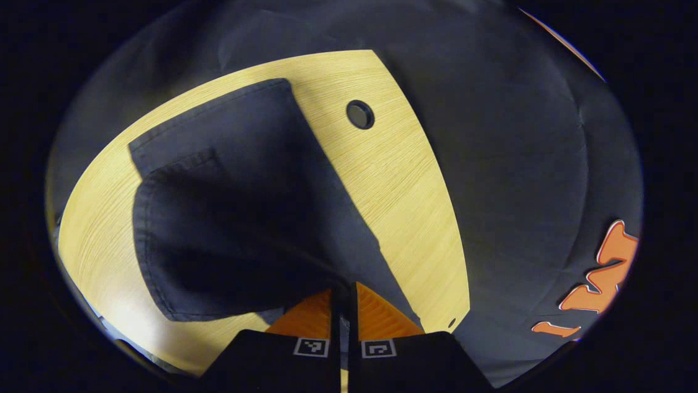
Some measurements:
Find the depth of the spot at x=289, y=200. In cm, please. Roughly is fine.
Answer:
Roughly 23 centimetres from the viewpoint.
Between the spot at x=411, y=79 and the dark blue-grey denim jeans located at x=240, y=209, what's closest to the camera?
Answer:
That would be the dark blue-grey denim jeans located at x=240, y=209.
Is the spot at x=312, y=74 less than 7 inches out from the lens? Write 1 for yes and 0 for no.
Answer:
0
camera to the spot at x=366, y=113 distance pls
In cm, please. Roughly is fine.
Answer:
Around 33 centimetres.
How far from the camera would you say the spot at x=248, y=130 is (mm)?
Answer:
Somewhere near 198 millimetres.
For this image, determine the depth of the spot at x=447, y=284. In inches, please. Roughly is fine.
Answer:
Depth: 20 inches.
